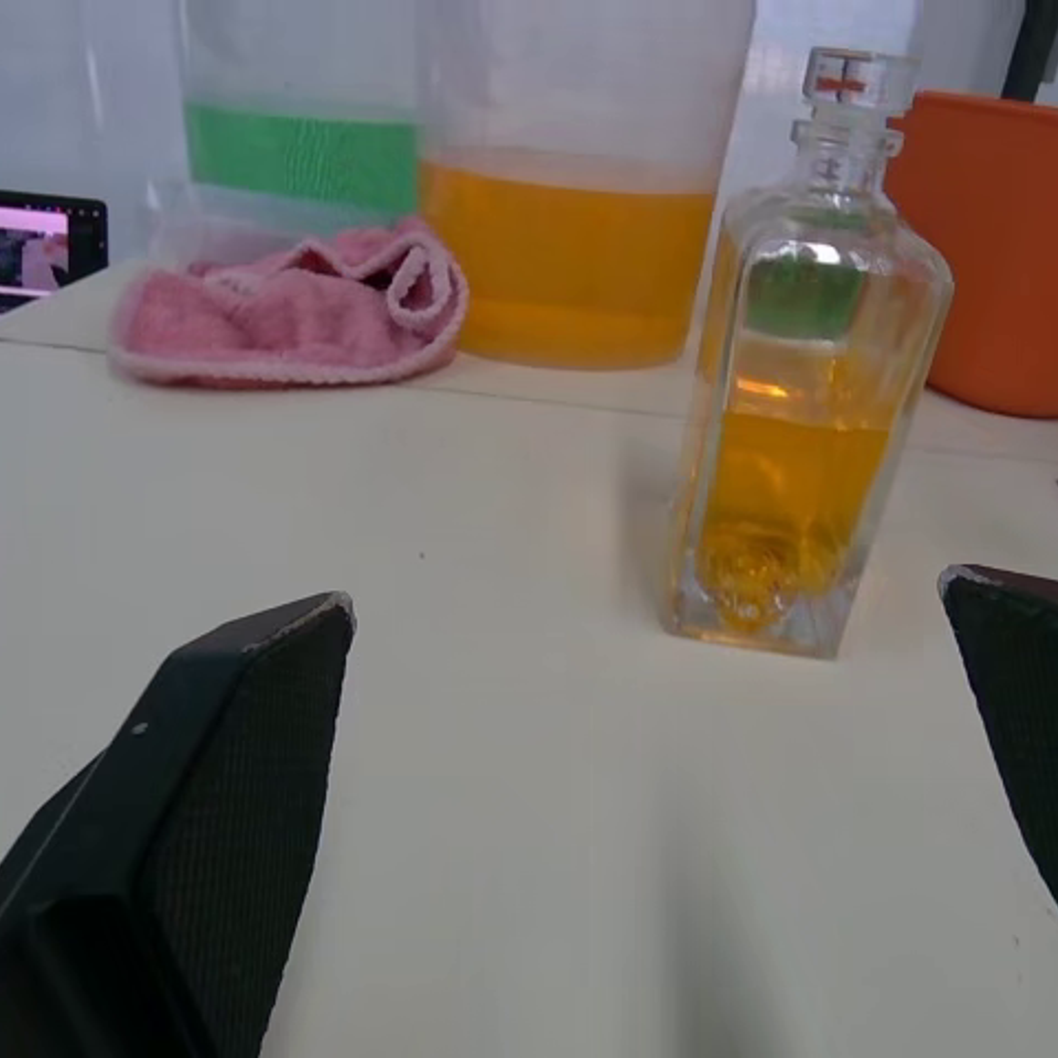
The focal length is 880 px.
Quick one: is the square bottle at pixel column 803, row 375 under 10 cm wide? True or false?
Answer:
true
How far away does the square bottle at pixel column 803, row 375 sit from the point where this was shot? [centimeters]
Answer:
approximately 22.6 cm
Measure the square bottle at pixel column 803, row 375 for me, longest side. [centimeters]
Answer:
approximately 16.1 cm
